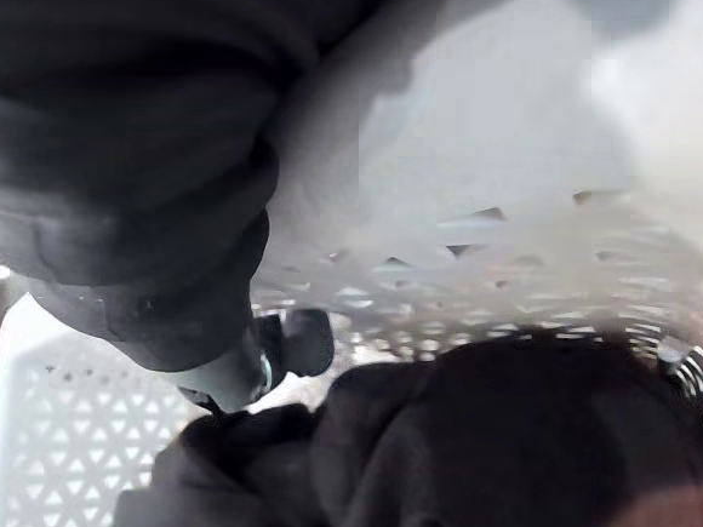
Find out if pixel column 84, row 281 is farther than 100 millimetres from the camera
no
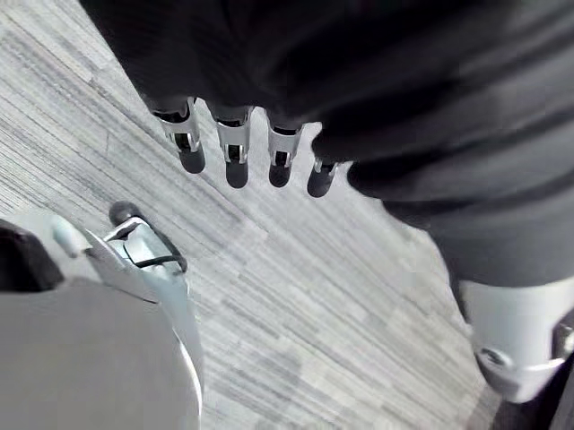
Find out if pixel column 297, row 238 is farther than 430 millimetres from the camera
yes
